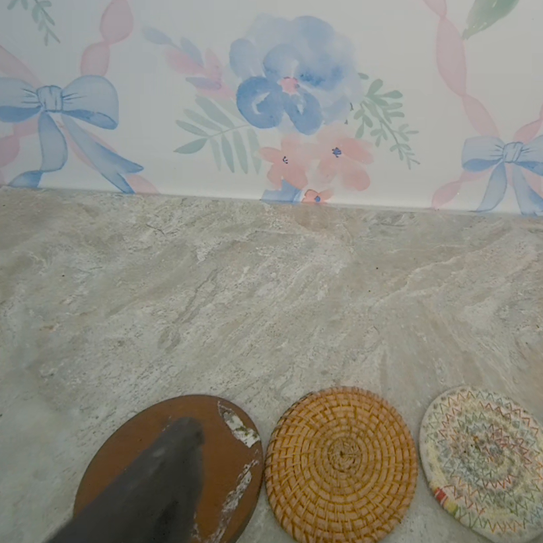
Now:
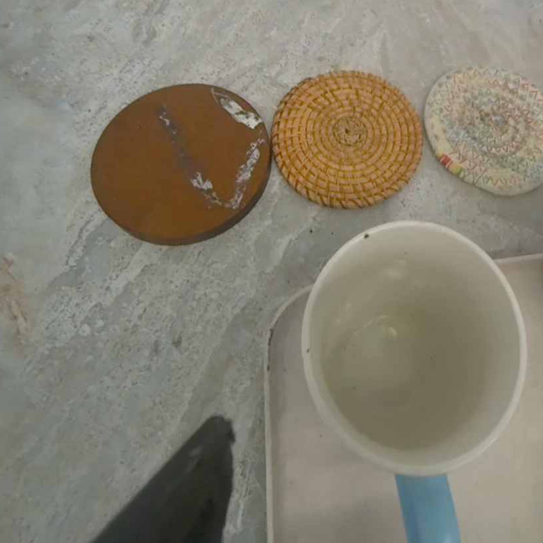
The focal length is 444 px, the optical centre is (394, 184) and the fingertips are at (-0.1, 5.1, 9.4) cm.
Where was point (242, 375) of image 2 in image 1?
out of view
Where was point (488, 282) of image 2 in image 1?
out of view
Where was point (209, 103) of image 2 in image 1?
[212, 416]
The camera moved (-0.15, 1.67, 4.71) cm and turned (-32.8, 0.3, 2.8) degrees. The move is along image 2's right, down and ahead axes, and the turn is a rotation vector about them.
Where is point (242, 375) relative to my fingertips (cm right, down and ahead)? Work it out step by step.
In image 1: out of view, so can't triangulate
Estimated depth ≈ 24.6 cm
Right of the camera ≈ -8.4 cm
Down from the camera ≈ 9.9 cm
Offset = (right, down, depth) - fingertips = (-8.4, 9.9, 24.6) - (-0.1, 5.1, 9.4) = (-8.3, 4.8, 15.2) cm
Between the fingers? no
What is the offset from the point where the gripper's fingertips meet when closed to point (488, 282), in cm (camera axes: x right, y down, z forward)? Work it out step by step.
In image 1: out of view, so can't triangulate
Estimated depth ≈ 17.7 cm
Right of the camera ≈ 3.8 cm
Down from the camera ≈ 3.7 cm
Offset = (right, down, depth) - fingertips = (3.8, 3.7, 17.7) - (-0.1, 5.1, 9.4) = (3.9, -1.4, 8.3) cm
Between the fingers? no
